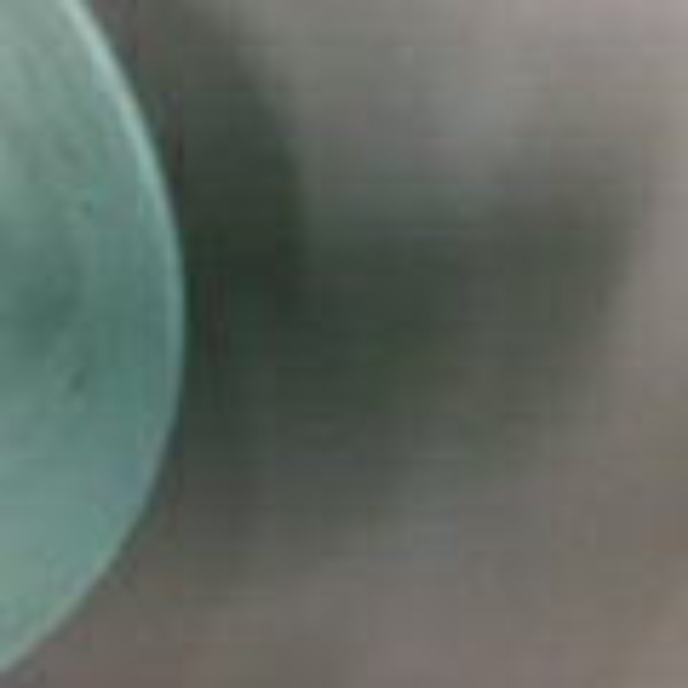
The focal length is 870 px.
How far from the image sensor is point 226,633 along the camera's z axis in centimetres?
17.9

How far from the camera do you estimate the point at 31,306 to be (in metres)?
0.148

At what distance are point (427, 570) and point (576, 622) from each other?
3.5 cm

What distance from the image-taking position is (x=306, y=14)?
14.3cm

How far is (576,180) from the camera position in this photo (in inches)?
6.09

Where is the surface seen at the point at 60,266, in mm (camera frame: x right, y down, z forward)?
(-52, -17, 146)

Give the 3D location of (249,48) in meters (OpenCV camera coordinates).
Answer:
(-0.020, -0.053, 0.143)

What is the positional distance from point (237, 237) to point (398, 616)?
0.279 ft

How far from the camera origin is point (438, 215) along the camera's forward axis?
0.507 ft

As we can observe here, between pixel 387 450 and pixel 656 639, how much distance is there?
0.074m

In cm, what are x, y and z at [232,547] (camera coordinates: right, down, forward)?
(-2.8, 3.5, 17.3)

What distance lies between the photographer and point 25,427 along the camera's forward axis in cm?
15.1

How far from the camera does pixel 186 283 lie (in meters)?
0.155

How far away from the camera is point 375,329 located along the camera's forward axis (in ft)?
0.527

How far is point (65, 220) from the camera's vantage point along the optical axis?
143 millimetres

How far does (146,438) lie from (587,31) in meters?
0.098

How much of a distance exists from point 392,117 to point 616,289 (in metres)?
0.052
